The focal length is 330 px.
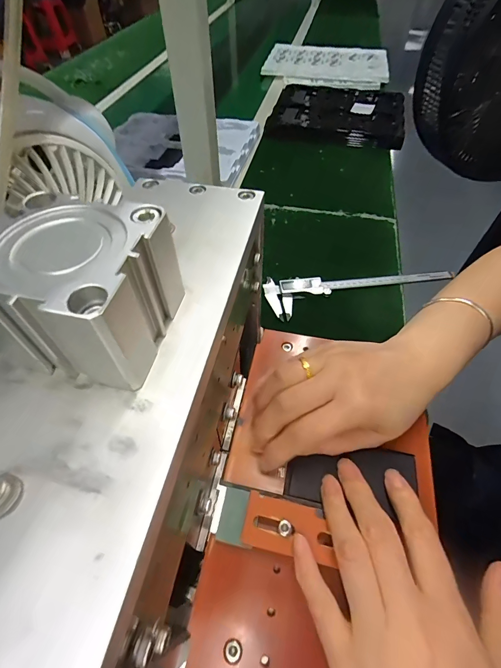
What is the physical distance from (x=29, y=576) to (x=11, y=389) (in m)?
0.060

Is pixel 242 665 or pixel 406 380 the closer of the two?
pixel 242 665

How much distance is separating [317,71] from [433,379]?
3.636 ft

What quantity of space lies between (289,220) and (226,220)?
430mm

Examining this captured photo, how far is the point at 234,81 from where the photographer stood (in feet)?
6.992

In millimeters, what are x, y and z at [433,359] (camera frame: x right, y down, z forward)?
(134, 19, 244)

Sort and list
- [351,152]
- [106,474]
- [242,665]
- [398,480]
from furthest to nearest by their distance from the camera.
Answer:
[351,152] > [398,480] > [242,665] > [106,474]

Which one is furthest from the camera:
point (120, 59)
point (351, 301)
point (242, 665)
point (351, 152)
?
point (120, 59)

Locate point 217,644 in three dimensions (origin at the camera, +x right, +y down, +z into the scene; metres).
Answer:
(-0.017, 0.164, 0.177)

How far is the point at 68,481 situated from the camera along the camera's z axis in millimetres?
100

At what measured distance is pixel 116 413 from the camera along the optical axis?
0.371 feet

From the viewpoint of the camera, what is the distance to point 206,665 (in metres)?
0.171

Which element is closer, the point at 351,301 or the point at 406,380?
the point at 406,380

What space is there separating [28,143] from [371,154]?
2.271ft

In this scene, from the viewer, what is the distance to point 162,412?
116 mm

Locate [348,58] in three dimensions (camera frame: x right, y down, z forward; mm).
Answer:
(320, -900, 1090)

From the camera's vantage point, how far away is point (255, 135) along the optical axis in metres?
0.740

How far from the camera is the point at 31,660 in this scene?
0.077 m

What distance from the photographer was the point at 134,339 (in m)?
0.103

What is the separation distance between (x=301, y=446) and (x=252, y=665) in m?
0.112

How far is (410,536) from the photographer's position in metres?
0.186

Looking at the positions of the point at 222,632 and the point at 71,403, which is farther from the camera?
the point at 222,632

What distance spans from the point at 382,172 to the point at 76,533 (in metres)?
0.859
